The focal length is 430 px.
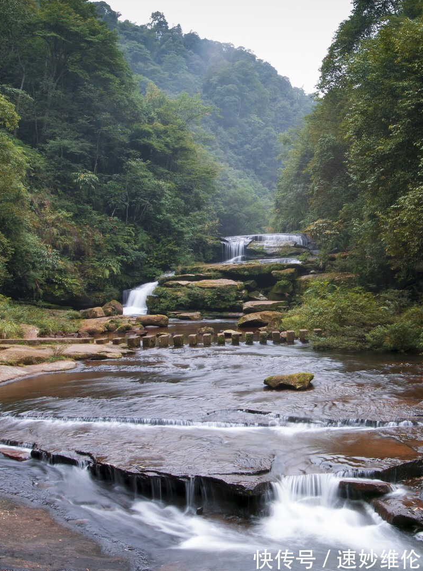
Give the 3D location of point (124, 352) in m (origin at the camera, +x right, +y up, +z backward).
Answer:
(-2.37, -1.81, -11.70)

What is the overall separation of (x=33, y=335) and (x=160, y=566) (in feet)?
36.1

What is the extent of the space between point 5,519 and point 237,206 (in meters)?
48.6

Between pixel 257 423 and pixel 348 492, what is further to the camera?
pixel 257 423

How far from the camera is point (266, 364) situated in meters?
9.93

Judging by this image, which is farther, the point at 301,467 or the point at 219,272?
the point at 219,272

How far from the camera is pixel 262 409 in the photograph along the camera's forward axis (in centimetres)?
627

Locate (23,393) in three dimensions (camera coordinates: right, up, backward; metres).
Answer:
(-3.35, -1.93, -7.66)

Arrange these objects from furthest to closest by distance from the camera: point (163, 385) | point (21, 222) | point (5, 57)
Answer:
point (5, 57) > point (21, 222) > point (163, 385)

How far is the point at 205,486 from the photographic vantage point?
440cm

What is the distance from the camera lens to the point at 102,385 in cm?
814

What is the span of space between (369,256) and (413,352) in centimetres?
668

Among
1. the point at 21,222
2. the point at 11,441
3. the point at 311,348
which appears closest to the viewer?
the point at 11,441

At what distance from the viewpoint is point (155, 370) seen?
951 cm

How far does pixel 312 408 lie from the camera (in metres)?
6.19

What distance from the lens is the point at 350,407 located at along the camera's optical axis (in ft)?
20.3

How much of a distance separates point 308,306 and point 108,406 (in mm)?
10038

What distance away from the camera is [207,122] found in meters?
77.3

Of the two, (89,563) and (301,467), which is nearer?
(89,563)

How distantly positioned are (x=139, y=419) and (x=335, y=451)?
2.70m

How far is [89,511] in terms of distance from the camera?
4.46 m

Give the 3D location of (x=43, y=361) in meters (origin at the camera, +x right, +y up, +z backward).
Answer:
(-3.96, -1.79, -10.17)

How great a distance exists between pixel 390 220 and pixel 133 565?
10.4 m
